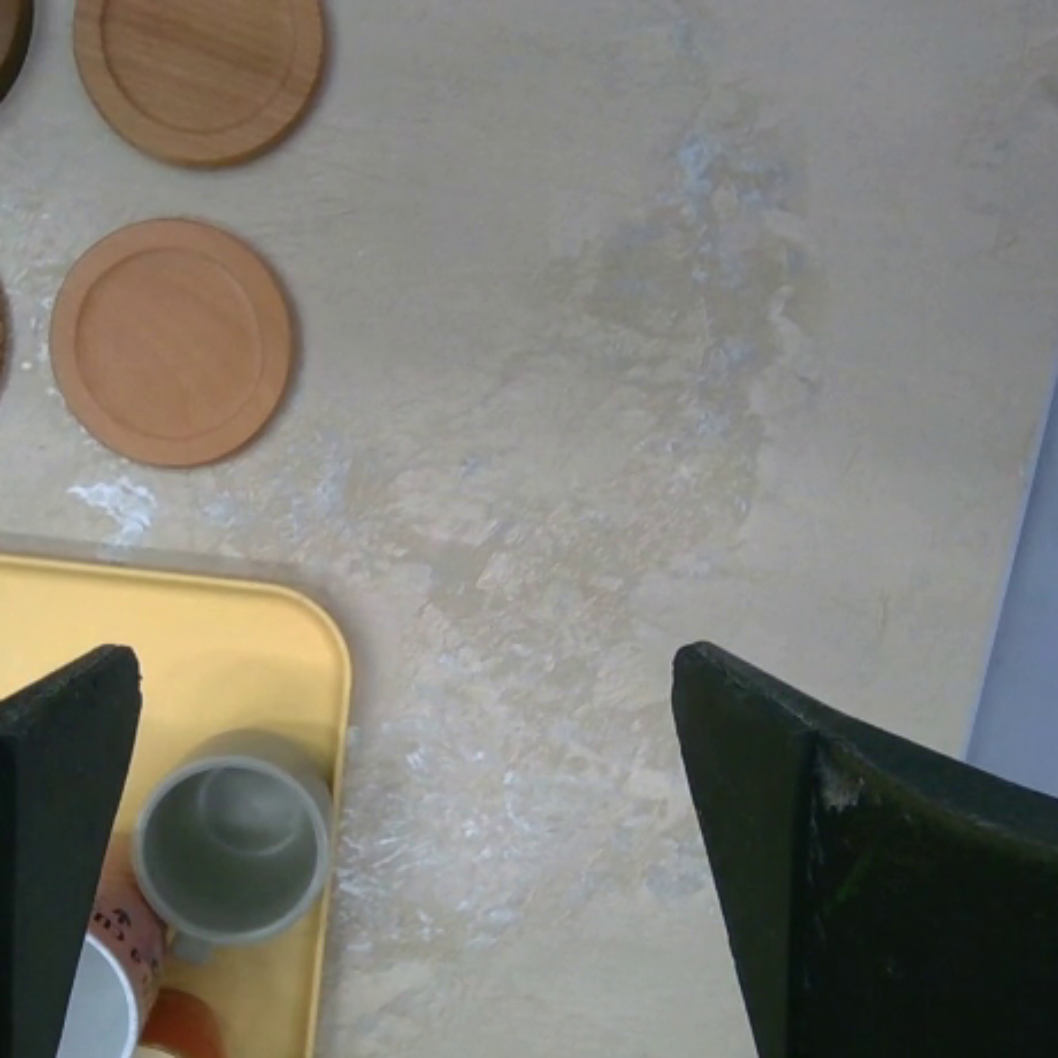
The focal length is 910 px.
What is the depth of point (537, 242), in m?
0.339
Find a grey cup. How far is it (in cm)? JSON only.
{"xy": [235, 829], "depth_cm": 35.1}
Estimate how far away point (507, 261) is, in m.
0.339
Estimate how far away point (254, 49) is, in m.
0.323
